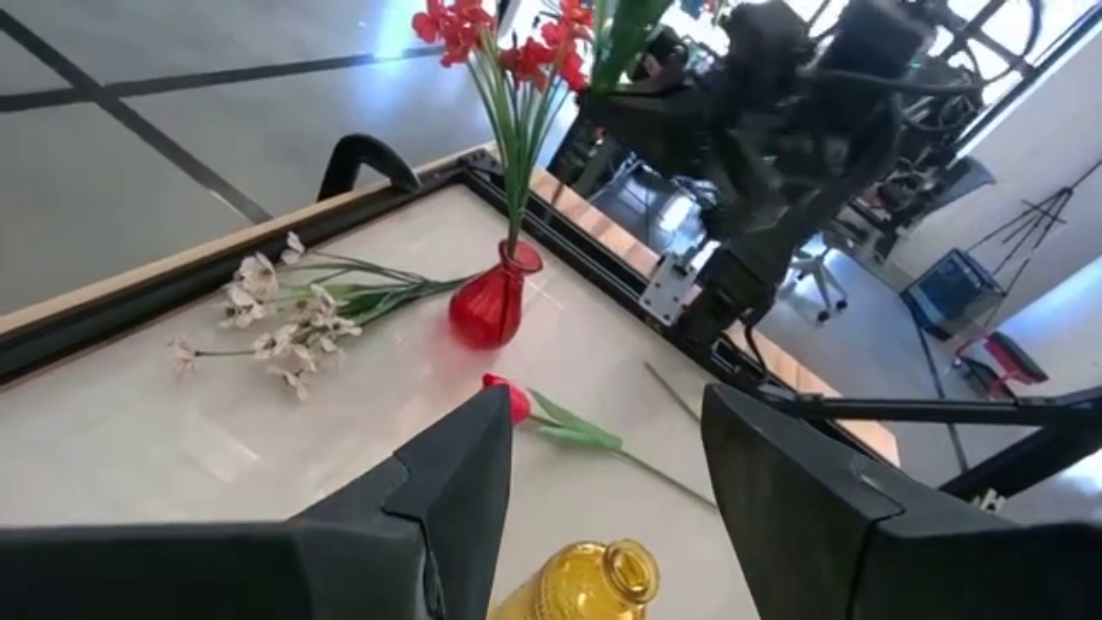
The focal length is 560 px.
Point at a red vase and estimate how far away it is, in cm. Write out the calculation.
Pixel: (484, 309)
Edge pixels: (468, 345), (521, 241)
Apparent size = sqrt((521 - 468)^2 + (345 - 241)^2) = 117 px
Actual size: about 10.9 cm
Distance from the camera = focal length * actual size / apparent size = 560 * 10.9 / 117 = 52.2 cm
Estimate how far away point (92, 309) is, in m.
0.363
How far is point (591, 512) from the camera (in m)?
0.471
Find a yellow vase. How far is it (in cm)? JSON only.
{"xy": [594, 584], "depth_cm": 29.7}
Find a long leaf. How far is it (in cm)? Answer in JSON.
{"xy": [557, 412], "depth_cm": 52.7}
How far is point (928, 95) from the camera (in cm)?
36.4
